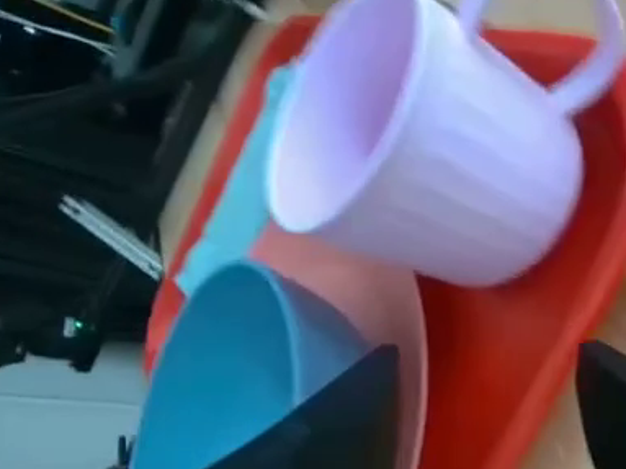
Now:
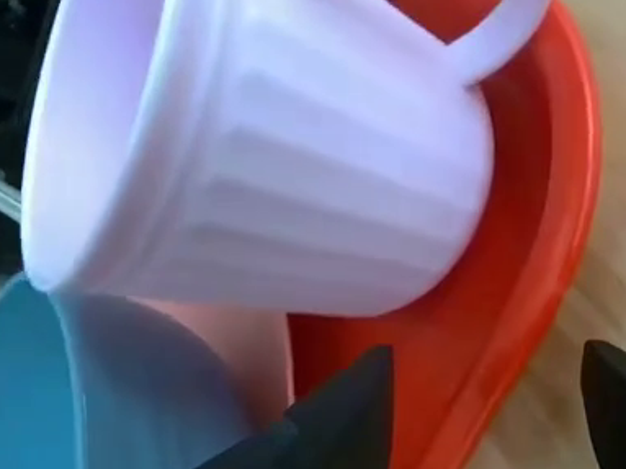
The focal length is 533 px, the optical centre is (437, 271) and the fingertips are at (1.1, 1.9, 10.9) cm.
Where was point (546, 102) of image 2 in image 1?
[621, 127]
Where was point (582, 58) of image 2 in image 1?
out of view
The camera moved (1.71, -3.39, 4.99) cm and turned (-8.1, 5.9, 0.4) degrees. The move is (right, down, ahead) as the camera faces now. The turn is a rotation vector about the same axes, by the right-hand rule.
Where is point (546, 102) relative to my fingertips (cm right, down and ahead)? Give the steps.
In image 1: (621, 127)
Lens distortion: small
With the camera's turn undone = (621, 127) rotated by (8.1, -5.9, -0.4) degrees = (568, 47)
Parallax in y = 47 - 102 = -55 px
Pixels from centre = 47 - 271 = -224 px
Depth = (focal length · move down - pixels from centre · move ahead) / parallax = (533 · (-3.39) - (-224) · 4.99) / (-55) = (-1806.87 - (-1117.76)) / (-55) = -689.11 / (-55) = 12.5 cm
Right of the camera = (x - centre x) · depth / focal length = (546 - 437) · 12.5 / 533 = 2.6 cm
Down from the camera = (y - centre y) · depth / focal length = (102 - 271) · 12.5 / 533 = -4.0 cm
From the fingertips = (right, down, depth) - fingertips = (2.6, -4.0, 12.5) - (1.1, 1.9, 10.9) = (1.5, -5.9, 1.6) cm
If I closed now, would that point be between the fingertips? no
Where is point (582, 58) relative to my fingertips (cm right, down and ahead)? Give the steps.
In image 1: out of view, so can't triangulate
Estimated depth ≈ 12.2 cm
Right of the camera = (x - centre x) · depth / focal length = (582 - 437) · 12.2 / 533 = 3.3 cm
Down from the camera = (y - centre y) · depth / focal length = (58 - 271) · 12.2 / 533 = -4.9 cm
From the fingertips = (right, down, depth) - fingertips = (3.3, -4.9, 12.2) - (1.1, 1.9, 10.9) = (2.2, -6.8, 1.3) cm
If I closed now, would that point be between the fingertips? no
